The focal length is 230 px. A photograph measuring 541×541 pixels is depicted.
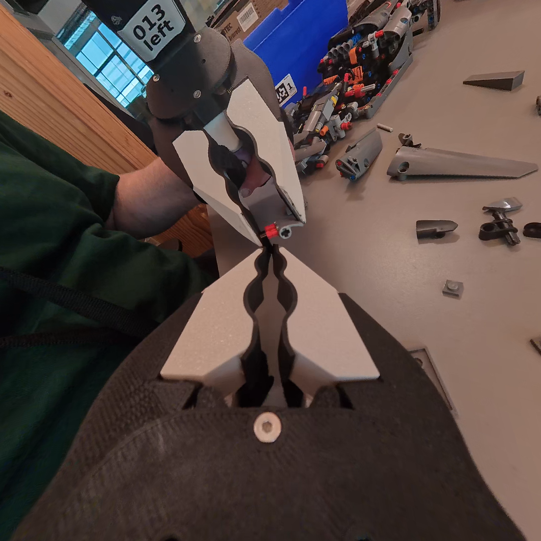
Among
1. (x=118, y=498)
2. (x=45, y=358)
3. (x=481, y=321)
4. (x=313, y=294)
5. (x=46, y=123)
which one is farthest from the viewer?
(x=46, y=123)

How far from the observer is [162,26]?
5.82 inches

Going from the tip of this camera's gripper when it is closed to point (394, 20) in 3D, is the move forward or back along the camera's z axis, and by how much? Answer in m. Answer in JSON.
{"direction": "forward", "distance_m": 0.106}

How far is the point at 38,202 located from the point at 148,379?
234mm

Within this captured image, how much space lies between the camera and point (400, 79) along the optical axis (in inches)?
10.80

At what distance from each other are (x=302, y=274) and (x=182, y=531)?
85 mm

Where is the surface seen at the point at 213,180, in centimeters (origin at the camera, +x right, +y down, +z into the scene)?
(-3.9, -6.1, 15.3)

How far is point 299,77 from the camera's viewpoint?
1.265 ft

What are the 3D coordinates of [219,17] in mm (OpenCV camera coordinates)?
(-166, -828, 742)

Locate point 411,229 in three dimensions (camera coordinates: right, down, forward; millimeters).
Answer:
(104, -30, 168)

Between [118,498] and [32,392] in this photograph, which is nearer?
[118,498]

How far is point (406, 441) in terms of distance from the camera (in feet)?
0.16

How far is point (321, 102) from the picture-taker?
0.25 meters

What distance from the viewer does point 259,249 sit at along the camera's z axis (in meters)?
0.13

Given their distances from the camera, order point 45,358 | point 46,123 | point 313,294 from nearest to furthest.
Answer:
point 313,294, point 45,358, point 46,123

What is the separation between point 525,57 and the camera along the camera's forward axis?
0.624ft

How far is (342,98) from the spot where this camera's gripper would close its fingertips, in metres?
0.23

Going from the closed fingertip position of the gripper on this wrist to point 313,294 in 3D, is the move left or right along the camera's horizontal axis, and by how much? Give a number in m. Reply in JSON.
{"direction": "right", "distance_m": 0.017}

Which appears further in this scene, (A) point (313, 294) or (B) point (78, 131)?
(B) point (78, 131)

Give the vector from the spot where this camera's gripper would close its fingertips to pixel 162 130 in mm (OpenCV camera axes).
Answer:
(-81, -90, 16)

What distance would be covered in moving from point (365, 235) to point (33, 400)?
251mm

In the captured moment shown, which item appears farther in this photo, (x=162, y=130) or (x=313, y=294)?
(x=162, y=130)

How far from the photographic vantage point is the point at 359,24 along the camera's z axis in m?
0.26

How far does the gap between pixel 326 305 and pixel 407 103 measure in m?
0.28

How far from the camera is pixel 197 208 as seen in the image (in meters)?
0.73

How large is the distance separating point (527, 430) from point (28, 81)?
0.83 metres

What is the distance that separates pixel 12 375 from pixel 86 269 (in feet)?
0.29
